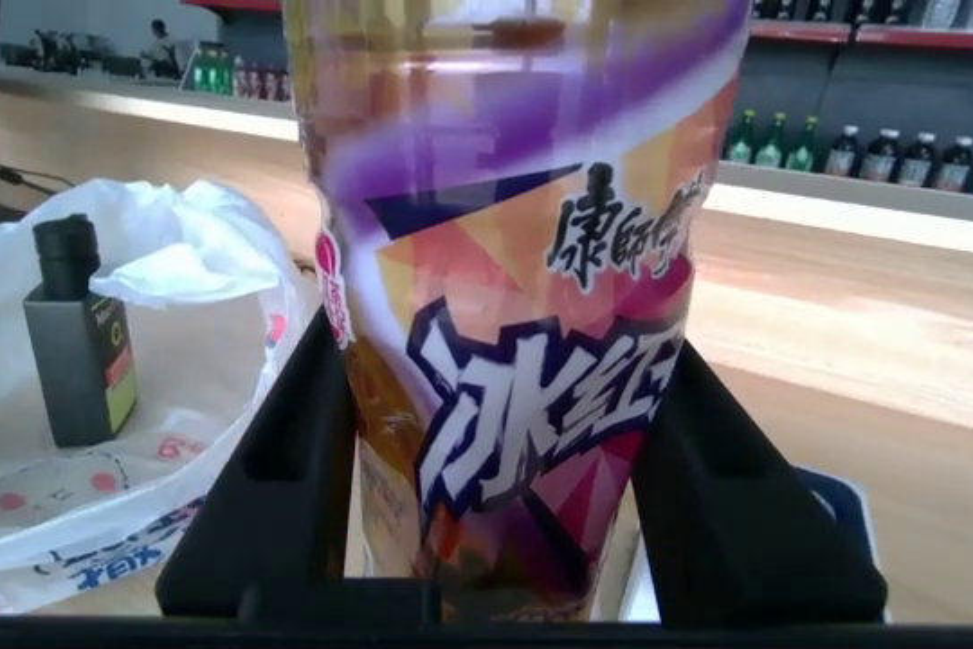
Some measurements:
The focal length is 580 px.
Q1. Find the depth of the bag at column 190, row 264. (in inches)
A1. 13.2

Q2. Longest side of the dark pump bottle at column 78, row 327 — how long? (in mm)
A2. 137

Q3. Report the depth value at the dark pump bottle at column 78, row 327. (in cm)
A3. 33.4

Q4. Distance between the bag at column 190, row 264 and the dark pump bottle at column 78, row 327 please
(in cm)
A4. 7.4

